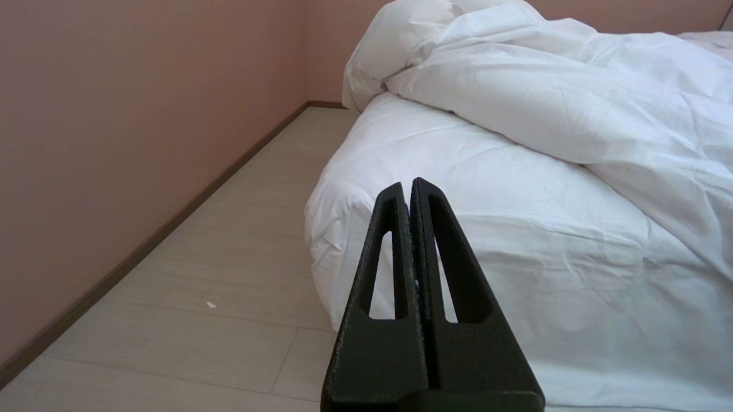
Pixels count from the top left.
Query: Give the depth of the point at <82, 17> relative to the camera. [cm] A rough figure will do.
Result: 97
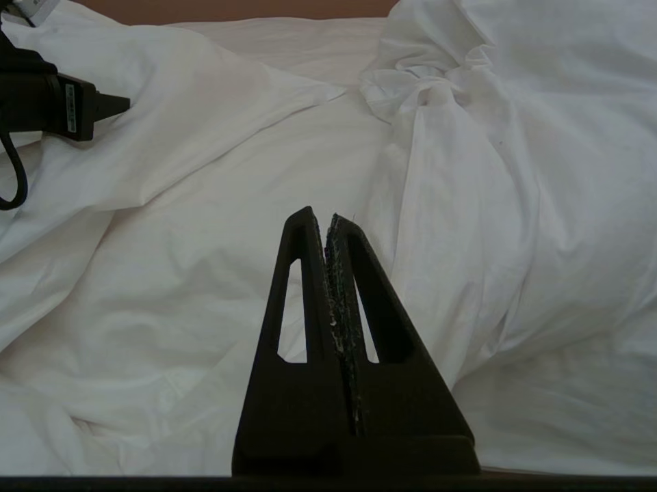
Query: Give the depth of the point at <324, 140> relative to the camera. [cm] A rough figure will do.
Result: 50
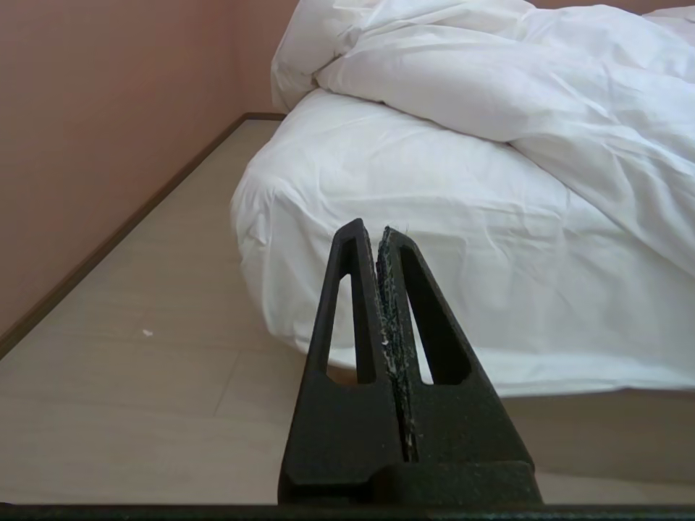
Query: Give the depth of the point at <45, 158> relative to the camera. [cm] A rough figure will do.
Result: 119
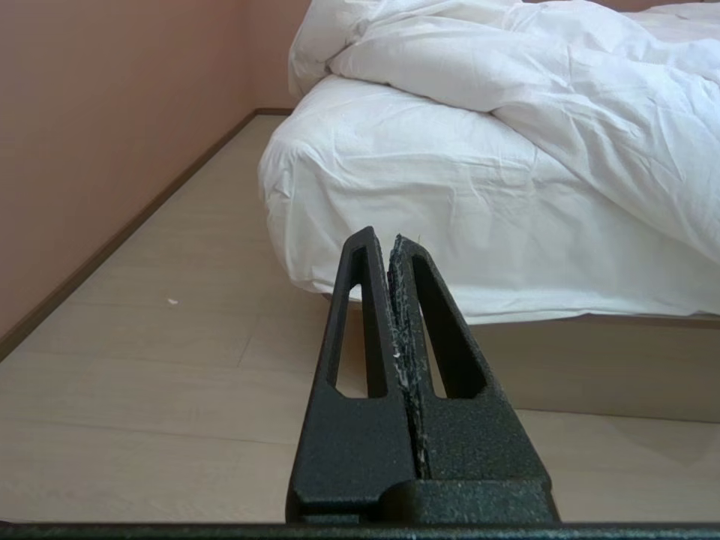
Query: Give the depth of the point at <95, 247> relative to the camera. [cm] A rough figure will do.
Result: 144
